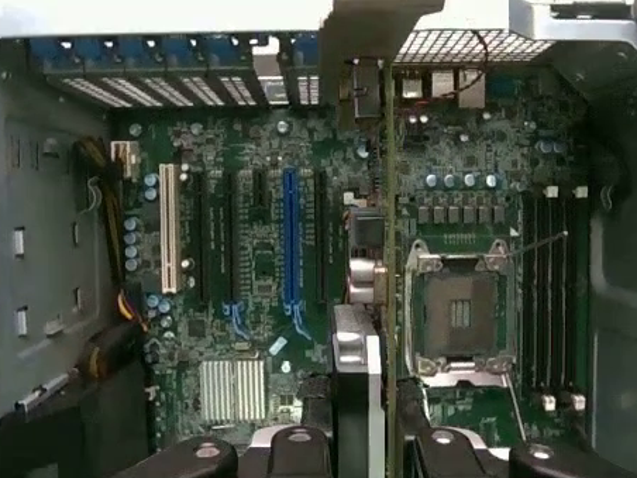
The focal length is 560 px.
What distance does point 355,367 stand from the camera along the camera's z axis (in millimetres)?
131

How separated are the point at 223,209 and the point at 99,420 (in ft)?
0.502

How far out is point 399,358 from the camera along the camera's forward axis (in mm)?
385

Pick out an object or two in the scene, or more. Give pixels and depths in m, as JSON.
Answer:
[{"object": "processor socket", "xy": [455, 312], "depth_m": 0.384}]

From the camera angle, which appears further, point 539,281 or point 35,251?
point 539,281

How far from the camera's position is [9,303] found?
10.02 inches

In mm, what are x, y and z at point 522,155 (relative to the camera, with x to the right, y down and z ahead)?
(141, -58, 380)

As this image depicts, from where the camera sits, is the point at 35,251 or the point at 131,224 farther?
the point at 131,224

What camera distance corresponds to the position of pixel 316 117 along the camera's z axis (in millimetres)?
378

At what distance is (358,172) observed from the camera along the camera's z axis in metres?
0.379

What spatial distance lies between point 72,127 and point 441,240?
0.244 meters

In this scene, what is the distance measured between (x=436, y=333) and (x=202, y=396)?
0.166 meters

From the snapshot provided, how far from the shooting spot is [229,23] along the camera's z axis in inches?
8.96

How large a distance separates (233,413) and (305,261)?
116 mm

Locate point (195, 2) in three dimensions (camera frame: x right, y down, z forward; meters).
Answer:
(-0.051, -0.098, 0.227)

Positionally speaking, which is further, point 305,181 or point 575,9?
point 305,181

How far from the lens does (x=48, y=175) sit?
293 millimetres

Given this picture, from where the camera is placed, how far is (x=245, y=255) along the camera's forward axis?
1.255ft
